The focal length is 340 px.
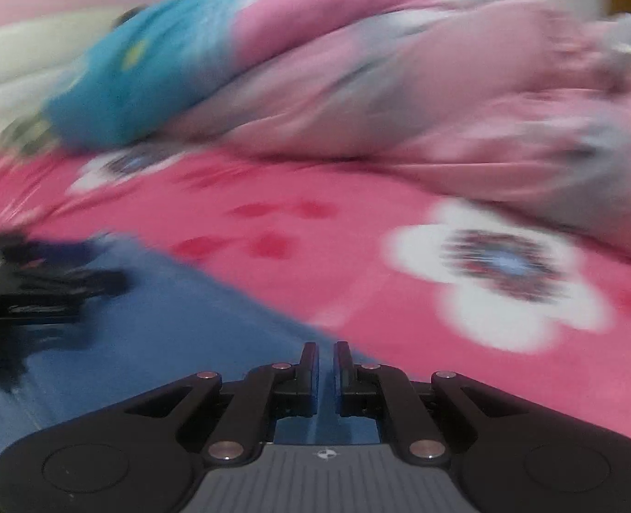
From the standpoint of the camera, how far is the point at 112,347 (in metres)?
0.194

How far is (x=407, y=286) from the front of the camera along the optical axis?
28.5 centimetres

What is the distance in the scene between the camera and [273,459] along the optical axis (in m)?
0.054

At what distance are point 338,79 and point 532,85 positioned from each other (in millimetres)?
310

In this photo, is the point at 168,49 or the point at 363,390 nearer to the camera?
the point at 363,390

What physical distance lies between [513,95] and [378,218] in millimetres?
302

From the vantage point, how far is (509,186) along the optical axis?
37.3cm

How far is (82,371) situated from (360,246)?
0.864 feet

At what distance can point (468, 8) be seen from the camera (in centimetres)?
47.0

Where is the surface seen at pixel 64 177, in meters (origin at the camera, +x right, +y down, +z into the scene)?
(-0.460, -0.149, 0.499)

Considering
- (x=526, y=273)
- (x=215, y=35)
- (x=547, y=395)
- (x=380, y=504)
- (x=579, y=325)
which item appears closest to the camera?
(x=380, y=504)

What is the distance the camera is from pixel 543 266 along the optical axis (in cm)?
31.5

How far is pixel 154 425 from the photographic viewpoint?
2.38 inches

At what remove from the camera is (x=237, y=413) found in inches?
2.74

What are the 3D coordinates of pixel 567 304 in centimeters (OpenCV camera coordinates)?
(23.8, 4.4, 26.2)

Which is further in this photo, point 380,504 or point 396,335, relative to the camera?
point 396,335

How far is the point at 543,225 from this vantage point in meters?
0.378

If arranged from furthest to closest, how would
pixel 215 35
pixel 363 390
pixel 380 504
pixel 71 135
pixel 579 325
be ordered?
pixel 71 135 > pixel 215 35 > pixel 579 325 > pixel 363 390 > pixel 380 504

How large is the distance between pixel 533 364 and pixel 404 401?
19.4cm

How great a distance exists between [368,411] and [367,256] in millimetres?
238

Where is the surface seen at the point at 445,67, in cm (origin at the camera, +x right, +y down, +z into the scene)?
(17.5, -26.0, 39.8)

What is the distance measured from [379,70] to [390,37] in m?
0.081
